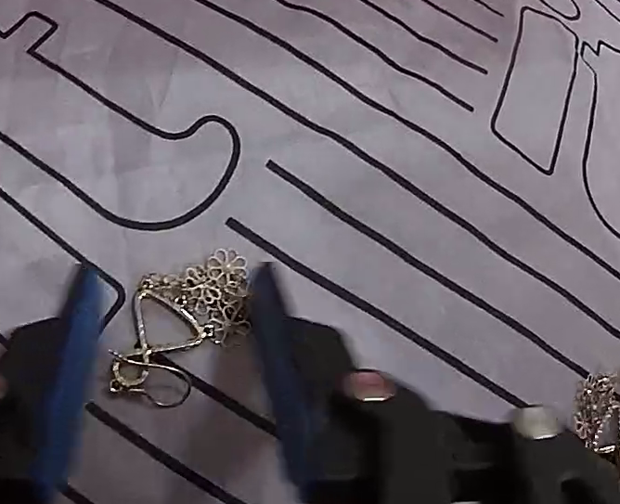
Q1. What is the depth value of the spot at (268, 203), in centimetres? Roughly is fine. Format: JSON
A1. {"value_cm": 14}

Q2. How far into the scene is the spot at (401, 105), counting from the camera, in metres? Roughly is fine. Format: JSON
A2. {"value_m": 0.17}

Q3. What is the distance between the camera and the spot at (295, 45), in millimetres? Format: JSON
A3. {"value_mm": 162}

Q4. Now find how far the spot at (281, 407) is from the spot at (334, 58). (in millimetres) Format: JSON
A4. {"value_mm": 110}

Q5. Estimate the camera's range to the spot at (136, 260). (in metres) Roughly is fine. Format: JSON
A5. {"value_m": 0.13}

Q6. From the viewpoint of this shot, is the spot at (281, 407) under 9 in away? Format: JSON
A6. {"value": true}

